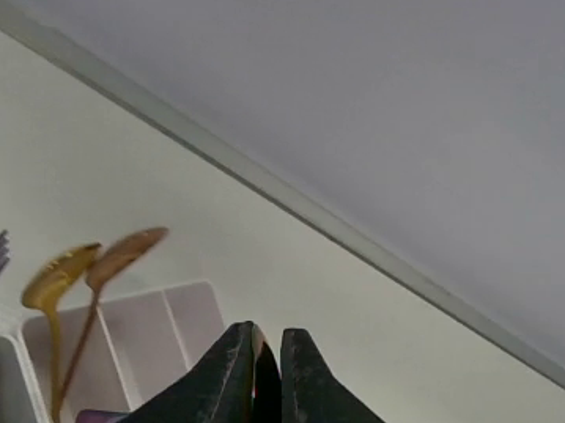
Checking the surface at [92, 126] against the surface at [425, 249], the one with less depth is the surface at [92, 126].
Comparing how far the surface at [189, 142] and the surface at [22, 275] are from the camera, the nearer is the surface at [22, 275].
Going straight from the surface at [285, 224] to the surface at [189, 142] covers one hundred twelve millimetres.
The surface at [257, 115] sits five hundred twenty-six millimetres from the camera.
